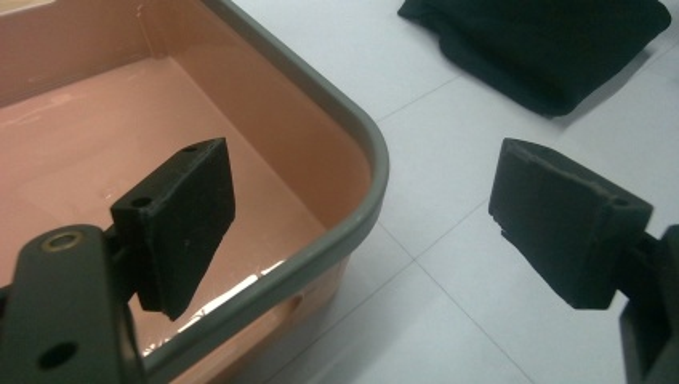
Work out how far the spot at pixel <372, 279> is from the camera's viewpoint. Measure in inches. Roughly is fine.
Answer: Close to 7in.
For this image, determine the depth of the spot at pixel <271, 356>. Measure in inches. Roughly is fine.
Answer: That's 6in.
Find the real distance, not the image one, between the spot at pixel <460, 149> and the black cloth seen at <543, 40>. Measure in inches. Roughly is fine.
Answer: It's about 5in.
